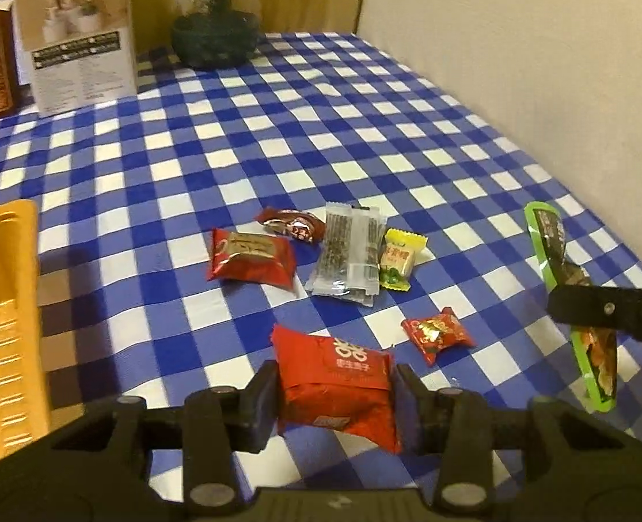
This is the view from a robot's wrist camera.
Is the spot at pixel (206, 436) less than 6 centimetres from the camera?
Nope

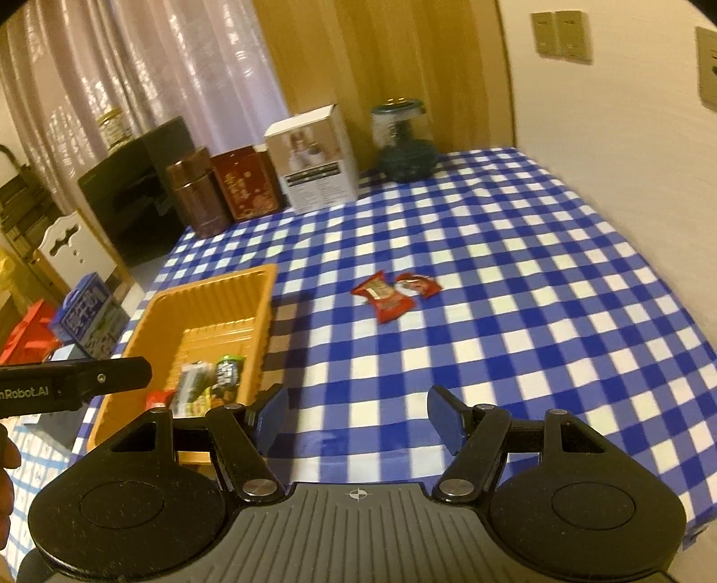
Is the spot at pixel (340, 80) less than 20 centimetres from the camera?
Nope

